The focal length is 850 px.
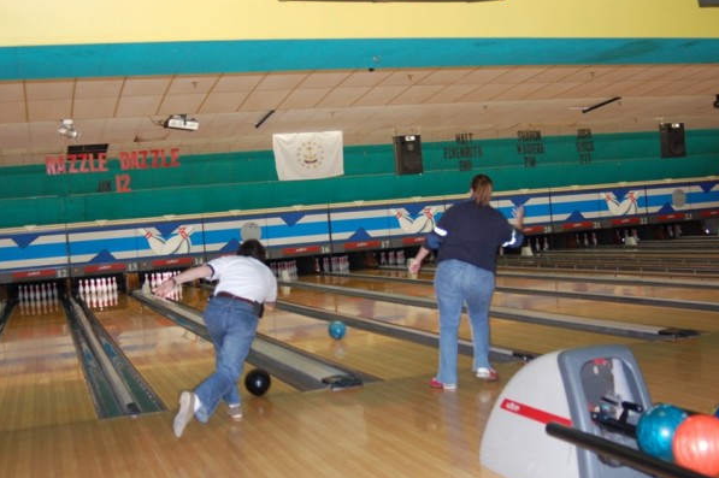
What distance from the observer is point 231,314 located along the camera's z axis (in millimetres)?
4048

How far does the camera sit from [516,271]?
12.2m

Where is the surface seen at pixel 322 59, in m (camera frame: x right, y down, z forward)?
(-0.23, -1.11, 5.26)

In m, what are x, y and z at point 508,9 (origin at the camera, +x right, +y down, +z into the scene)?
(0.89, -1.38, 5.11)

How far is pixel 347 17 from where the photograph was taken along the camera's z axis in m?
4.76

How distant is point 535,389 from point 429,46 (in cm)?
278

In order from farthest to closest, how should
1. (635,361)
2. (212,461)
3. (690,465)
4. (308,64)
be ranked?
1. (308,64)
2. (212,461)
3. (635,361)
4. (690,465)

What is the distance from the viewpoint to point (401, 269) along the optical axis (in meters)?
14.1

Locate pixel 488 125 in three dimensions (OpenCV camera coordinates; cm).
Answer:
(187, -164, 1235)

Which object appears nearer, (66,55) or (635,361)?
(635,361)

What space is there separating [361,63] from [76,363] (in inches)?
134

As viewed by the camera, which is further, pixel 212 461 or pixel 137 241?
pixel 137 241

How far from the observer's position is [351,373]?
18.0 feet

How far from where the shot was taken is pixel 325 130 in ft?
36.6

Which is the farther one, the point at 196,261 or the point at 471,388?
the point at 196,261

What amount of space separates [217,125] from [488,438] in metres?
7.42

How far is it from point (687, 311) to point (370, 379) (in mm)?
3186

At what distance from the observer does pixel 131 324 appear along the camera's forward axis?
919 cm

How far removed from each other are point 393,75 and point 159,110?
89.2 inches

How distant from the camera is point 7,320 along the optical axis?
10.5m

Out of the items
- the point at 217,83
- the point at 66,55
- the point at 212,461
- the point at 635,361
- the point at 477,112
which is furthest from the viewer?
the point at 477,112

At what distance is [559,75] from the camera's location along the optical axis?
322 inches

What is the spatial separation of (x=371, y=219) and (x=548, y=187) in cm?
369
